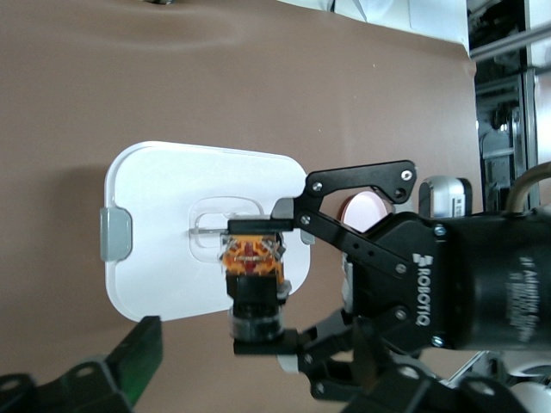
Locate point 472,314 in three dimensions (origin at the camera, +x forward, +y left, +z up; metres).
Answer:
(0.140, -0.082, -0.044)

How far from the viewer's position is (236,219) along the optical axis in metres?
0.16

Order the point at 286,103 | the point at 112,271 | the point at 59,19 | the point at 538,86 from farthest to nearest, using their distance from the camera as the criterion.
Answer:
the point at 538,86 → the point at 286,103 → the point at 59,19 → the point at 112,271

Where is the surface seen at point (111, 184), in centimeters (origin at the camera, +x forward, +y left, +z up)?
(40.4, 20.3, 3.1)

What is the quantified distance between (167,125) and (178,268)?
276 mm

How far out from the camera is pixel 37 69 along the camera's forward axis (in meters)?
0.48

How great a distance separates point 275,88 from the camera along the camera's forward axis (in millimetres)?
727

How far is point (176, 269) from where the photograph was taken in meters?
0.45

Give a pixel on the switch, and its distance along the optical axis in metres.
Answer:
(252,259), 0.157 metres

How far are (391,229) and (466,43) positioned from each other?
141.4cm

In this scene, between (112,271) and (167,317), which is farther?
(167,317)

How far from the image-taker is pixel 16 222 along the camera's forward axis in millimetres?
469

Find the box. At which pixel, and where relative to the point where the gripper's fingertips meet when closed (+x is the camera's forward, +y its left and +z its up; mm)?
[159, 259], offset (272, 145, -2)

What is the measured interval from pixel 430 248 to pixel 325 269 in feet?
2.22

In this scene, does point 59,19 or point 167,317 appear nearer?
point 167,317

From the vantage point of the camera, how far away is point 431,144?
1103mm

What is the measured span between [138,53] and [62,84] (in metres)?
0.13

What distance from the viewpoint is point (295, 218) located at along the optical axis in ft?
0.53

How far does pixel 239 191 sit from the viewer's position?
1.665 feet
